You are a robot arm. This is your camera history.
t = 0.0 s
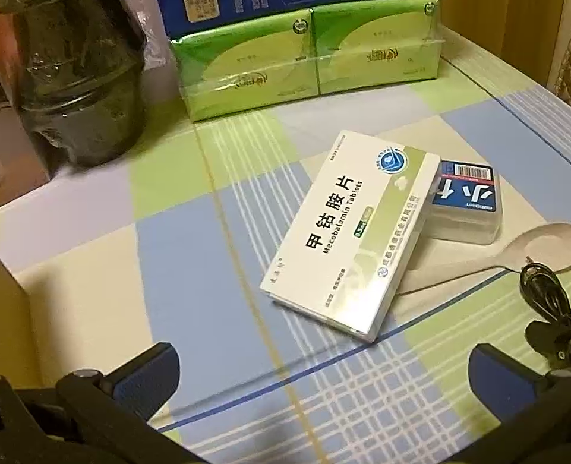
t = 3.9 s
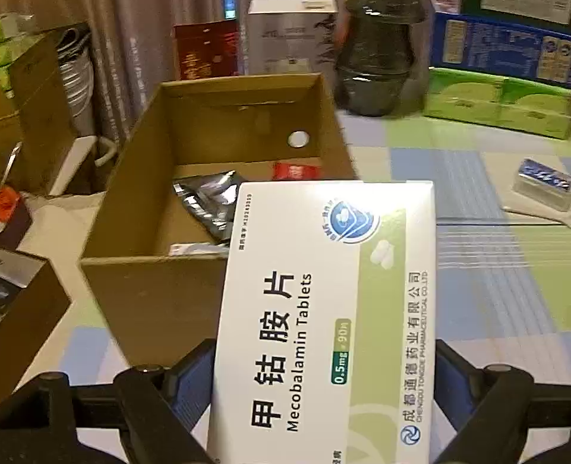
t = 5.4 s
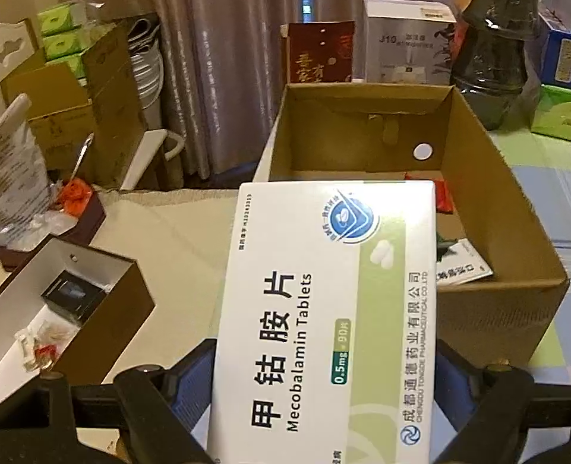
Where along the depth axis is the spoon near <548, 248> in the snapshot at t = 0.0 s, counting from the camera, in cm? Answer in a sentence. The range from the camera to the spoon near <548, 248> in the snapshot at t = 0.0 s is 27.2 centimeters.
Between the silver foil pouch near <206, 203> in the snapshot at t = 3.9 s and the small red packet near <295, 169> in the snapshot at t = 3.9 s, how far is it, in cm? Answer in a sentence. The distance separating the small red packet near <295, 169> in the snapshot at t = 3.9 s and the silver foil pouch near <206, 203> in the snapshot at t = 3.9 s is roughly 12.1 centimeters.
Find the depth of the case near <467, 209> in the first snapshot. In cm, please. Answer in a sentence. Relative to the camera, the case near <467, 209> in the first snapshot sits at a depth of 27.4 centimeters.
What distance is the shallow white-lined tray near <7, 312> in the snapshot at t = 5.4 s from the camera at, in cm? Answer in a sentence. Along the camera's viewing axis, the shallow white-lined tray near <7, 312> in the snapshot at t = 5.4 s is 71.7 centimeters out.
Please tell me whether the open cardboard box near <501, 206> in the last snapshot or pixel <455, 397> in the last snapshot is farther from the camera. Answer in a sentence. From the camera's viewpoint, the farther of the open cardboard box near <501, 206> in the last snapshot and pixel <455, 397> in the last snapshot is the open cardboard box near <501, 206> in the last snapshot.
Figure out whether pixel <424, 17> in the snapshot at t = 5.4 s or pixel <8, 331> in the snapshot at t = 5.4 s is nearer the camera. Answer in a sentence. Comparing pixel <8, 331> in the snapshot at t = 5.4 s with pixel <424, 17> in the snapshot at t = 5.4 s, the nearer to the camera is pixel <424, 17> in the snapshot at t = 5.4 s.
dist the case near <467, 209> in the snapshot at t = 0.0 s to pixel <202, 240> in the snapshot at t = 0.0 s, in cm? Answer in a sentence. A straight line from the case near <467, 209> in the snapshot at t = 0.0 s to pixel <202, 240> in the snapshot at t = 0.0 s would be 18.8 centimeters long.
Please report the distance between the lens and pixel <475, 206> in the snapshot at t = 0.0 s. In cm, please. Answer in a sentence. The image puts pixel <475, 206> in the snapshot at t = 0.0 s at a depth of 27.4 centimeters.
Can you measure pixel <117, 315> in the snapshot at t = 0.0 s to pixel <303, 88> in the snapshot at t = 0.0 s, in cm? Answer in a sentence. Measured point to point, pixel <117, 315> in the snapshot at t = 0.0 s and pixel <303, 88> in the snapshot at t = 0.0 s are 27.4 centimeters apart.
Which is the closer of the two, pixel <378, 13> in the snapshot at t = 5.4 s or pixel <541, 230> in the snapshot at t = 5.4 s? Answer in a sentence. Of the two, pixel <378, 13> in the snapshot at t = 5.4 s and pixel <541, 230> in the snapshot at t = 5.4 s, the one nearest the camera is pixel <541, 230> in the snapshot at t = 5.4 s.
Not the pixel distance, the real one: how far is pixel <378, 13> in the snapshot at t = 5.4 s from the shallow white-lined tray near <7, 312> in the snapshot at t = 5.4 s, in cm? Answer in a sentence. The Euclidean distance from pixel <378, 13> in the snapshot at t = 5.4 s to the shallow white-lined tray near <7, 312> in the snapshot at t = 5.4 s measures 82.8 centimeters.
